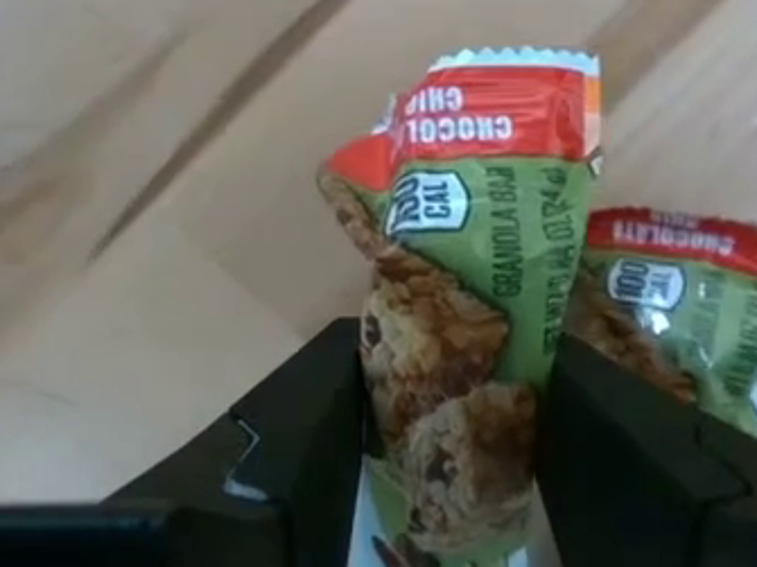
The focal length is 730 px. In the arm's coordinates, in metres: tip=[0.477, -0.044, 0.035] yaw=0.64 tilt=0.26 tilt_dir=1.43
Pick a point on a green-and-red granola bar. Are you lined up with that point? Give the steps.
Green-and-red granola bar: at (466, 294)
Going straight down, the gripper lands at: (444, 351)
Offset right in the image: about -0.004 m
Offset up in the image: about 0.014 m
Image right, in the arm's axes = (cos(yaw), sin(yaw)) = (cos(0.64), sin(0.64)) = (0.802, 0.597)
Image up, in the arm's axes = (-sin(yaw), cos(yaw)) = (-0.597, 0.802)
Move = offset right * image right + offset up * image up = -0.004 * (0.802, 0.597) + 0.014 * (-0.597, 0.802) = (-0.012, 0.009) m
Target = tip + move = (0.477, -0.044) + (-0.012, 0.009) = (0.465, -0.035) m
Length of the move = sqrt((-0.012)^2 + 0.009^2) = 0.015 m
Lined up (within 0.02 m)? 0.015 < 0.02, so yes
